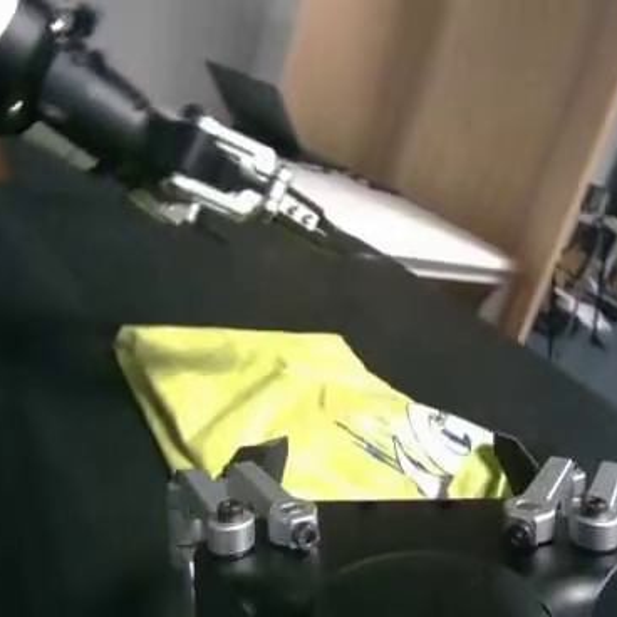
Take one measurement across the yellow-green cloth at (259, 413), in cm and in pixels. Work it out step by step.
Real size ≈ 24.7 cm
Endpoints: (141, 407), (473, 424)
Size in the image = √((473 - 141)² + (424 - 407)²) = 332 px
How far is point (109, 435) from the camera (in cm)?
31.3
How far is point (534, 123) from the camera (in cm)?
160.0
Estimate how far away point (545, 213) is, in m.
1.421
